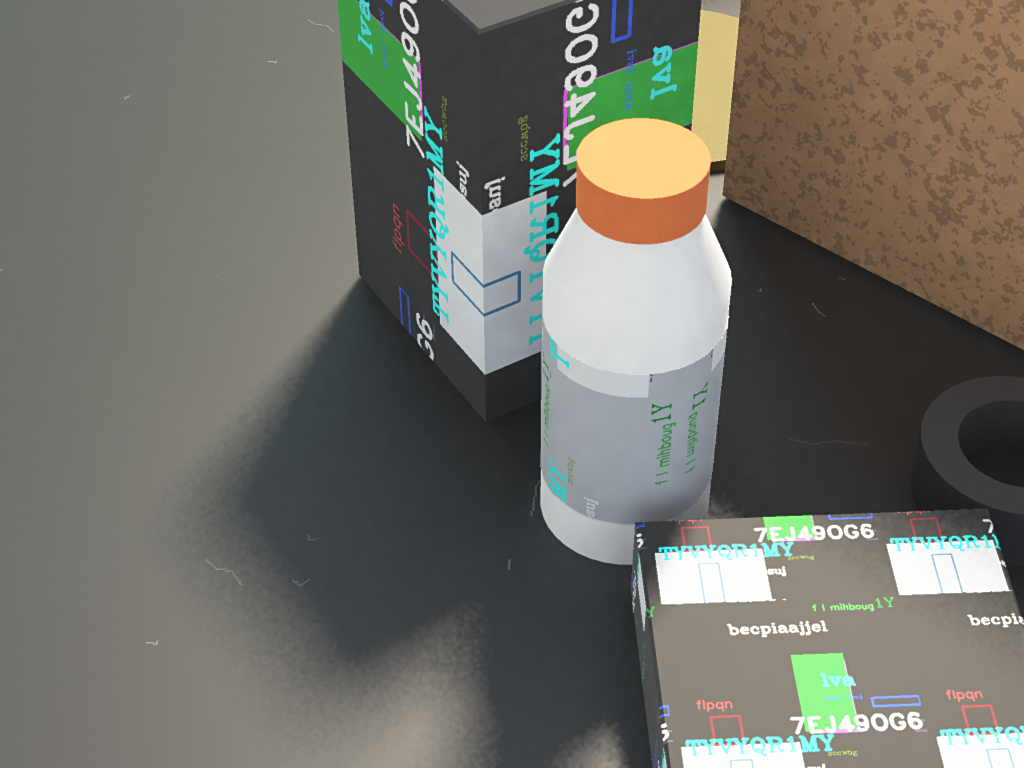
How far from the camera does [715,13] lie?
2.146 feet

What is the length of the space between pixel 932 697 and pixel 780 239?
0.20m

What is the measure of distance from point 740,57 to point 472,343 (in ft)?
0.42

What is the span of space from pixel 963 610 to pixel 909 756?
0.04 meters

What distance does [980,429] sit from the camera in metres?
0.49

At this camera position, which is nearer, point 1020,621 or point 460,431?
point 1020,621

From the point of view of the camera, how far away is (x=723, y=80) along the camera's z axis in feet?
2.05

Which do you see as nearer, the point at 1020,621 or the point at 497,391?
the point at 1020,621

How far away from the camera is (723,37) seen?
64.3 centimetres

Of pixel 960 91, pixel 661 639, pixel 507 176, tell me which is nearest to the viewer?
pixel 661 639

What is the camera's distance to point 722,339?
43.5cm

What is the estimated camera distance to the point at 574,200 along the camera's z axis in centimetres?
47.3

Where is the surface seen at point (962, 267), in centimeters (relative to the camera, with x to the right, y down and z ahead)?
(13.0, -3.4, 52.8)

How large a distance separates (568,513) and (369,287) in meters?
0.12

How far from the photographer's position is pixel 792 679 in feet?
1.35

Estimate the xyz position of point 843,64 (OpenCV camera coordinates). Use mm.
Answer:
(94, -91, 518)

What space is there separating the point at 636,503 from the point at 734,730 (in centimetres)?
7.3

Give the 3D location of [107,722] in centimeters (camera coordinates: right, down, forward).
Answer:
(-9.7, 8.1, 43.6)

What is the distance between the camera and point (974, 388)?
491mm

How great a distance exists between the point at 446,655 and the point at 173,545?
8.1 cm

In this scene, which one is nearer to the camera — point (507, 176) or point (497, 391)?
point (507, 176)

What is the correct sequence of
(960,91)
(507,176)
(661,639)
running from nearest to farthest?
(661,639), (507,176), (960,91)

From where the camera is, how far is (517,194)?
1.511 feet
